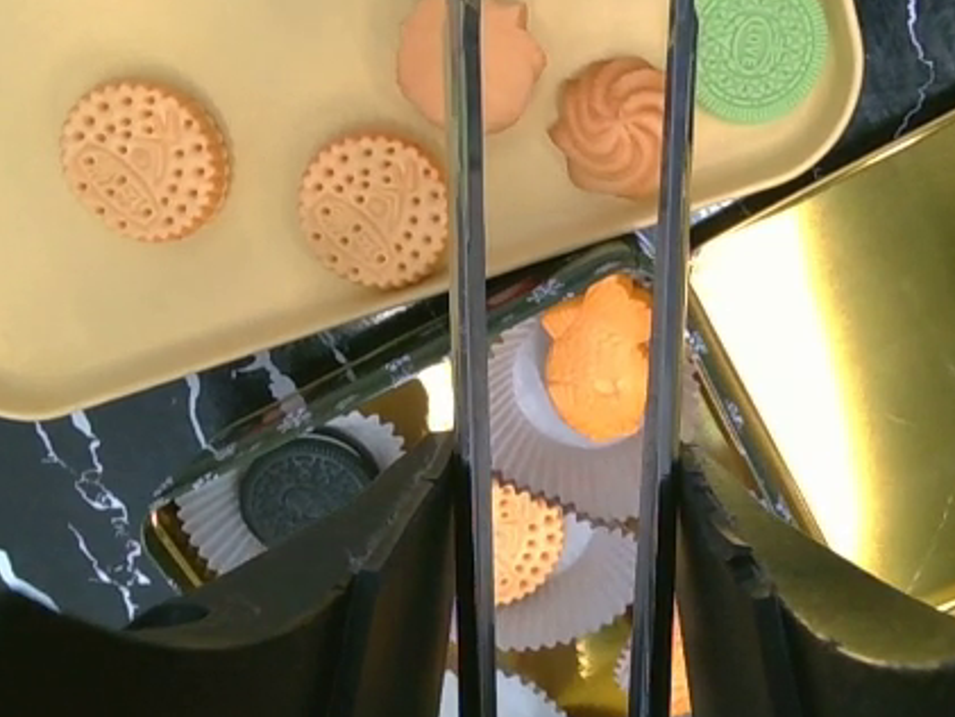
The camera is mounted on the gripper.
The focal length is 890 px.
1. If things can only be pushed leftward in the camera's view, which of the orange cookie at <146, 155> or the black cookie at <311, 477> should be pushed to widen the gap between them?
the orange cookie
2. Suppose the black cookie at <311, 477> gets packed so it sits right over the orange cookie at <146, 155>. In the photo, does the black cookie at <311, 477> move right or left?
left
